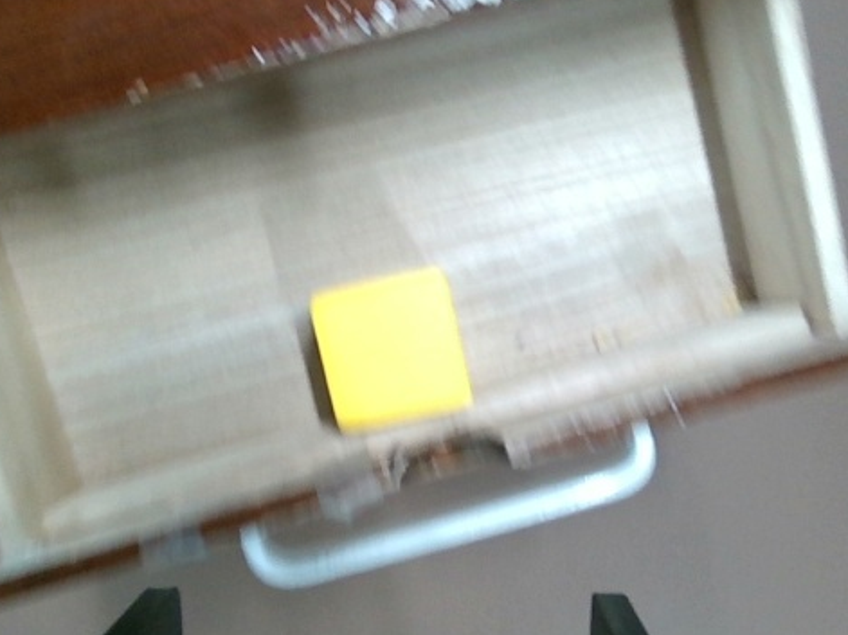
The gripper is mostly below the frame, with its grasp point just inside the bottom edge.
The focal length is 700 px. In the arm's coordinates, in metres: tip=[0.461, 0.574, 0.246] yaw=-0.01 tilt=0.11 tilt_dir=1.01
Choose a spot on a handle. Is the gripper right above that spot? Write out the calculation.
Handle: pixel (303, 553)
Where the gripper would land: (392, 493)
Gap right in the picture ~ -0.037 m
Gap up in the picture ~ -0.021 m
Picture right, in the arm's axes = (cos(yaw), sin(yaw)) = (cos(-0.01), sin(-0.01)) = (1.000, -0.010)
Picture up, in the arm's axes = (-sin(yaw), cos(yaw)) = (0.010, 1.000)
Move = gap right * picture right + gap up * picture up = -0.037 * (1.000, -0.010) + (-0.021) * (0.010, 1.000) = (-0.037, -0.021) m
New position = tip + move = (0.461, 0.574) + (-0.037, -0.021) = (0.424, 0.553) m
Distance to move = sqrt((-0.037)**2 + (-0.021)**2) = 0.043 m
Lined up (within 0.02 m)? 0.043 >= 0.02, so no
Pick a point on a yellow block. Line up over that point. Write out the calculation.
Yellow block: pixel (387, 331)
Where the gripper would land: (392, 493)
Gap right in the picture ~ -0.001 m
Gap up in the picture ~ 0.067 m
Picture right, in the arm's axes = (cos(yaw), sin(yaw)) = (cos(-0.01), sin(-0.01)) = (1.000, -0.010)
Picture up, in the arm's axes = (-sin(yaw), cos(yaw)) = (0.010, 1.000)
Move = gap right * picture right + gap up * picture up = -0.001 * (1.000, -0.010) + 0.067 * (0.010, 1.000) = (0.000, 0.067) m
New position = tip + move = (0.461, 0.574) + (0.000, 0.067) = (0.461, 0.641) m
Distance to move = sqrt(0.000**2 + 0.067**2) = 0.067 m
Already lined up (within 0.02 m)? 0.067 >= 0.02, so no
